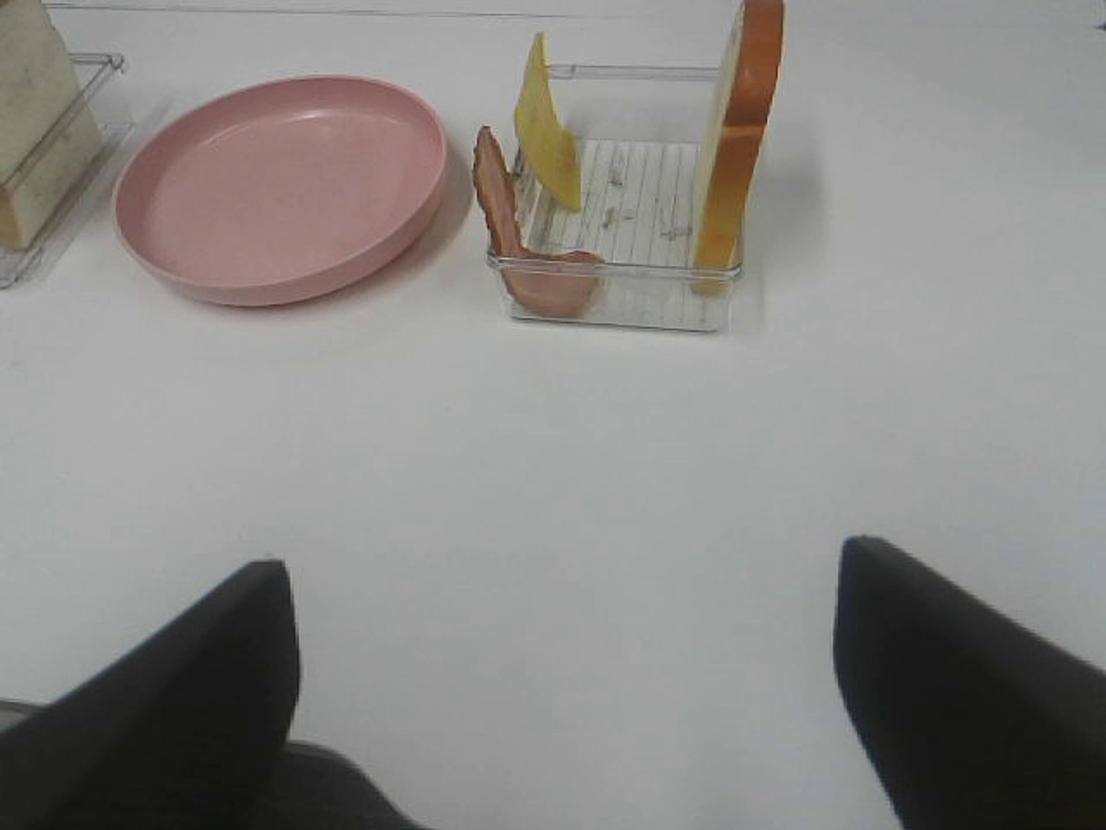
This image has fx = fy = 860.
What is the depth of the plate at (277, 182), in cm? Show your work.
Physical size ≈ 20.1 cm
Edges: (127, 244), (445, 138)
Apparent size = √((445 - 127)² + (244 - 138)²) = 335 px
Distance = focal length · physical size / apparent size = 860 · 20.1 / 335 = 51.6 cm
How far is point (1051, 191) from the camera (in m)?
0.529
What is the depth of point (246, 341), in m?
0.489
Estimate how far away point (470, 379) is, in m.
0.462
